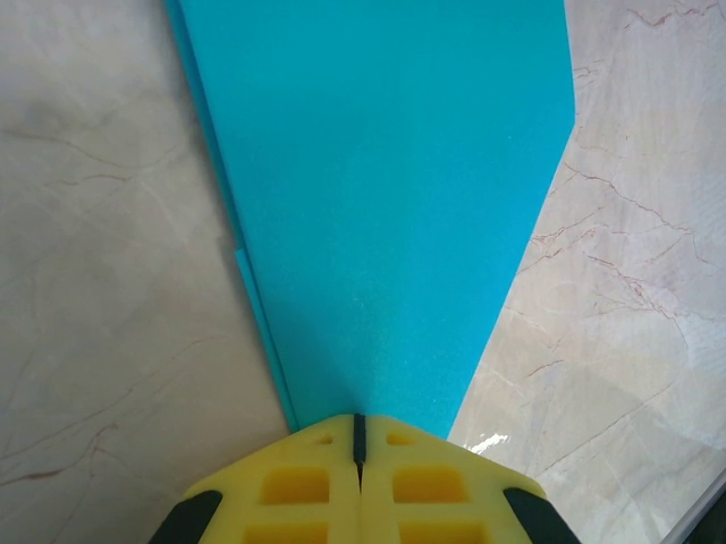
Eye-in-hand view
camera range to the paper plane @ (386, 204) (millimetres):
87
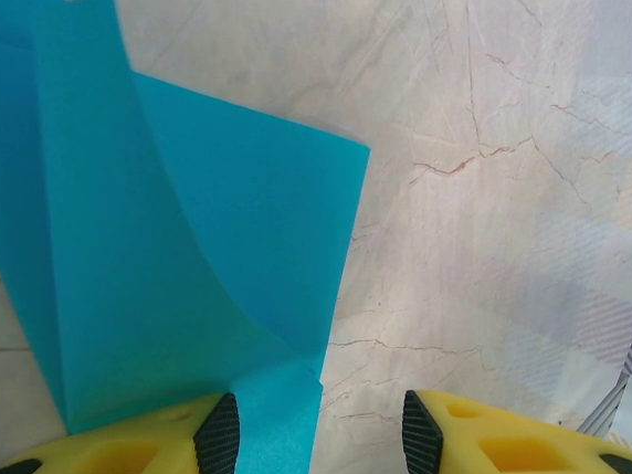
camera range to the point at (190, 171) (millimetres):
70
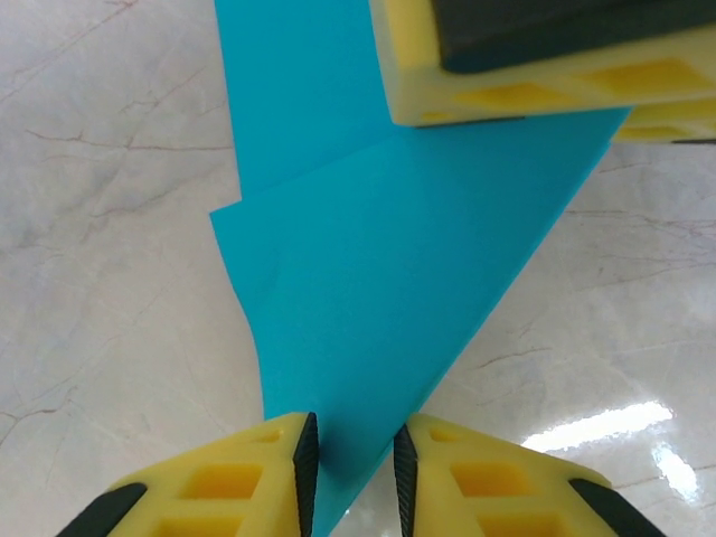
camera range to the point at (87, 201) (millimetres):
121
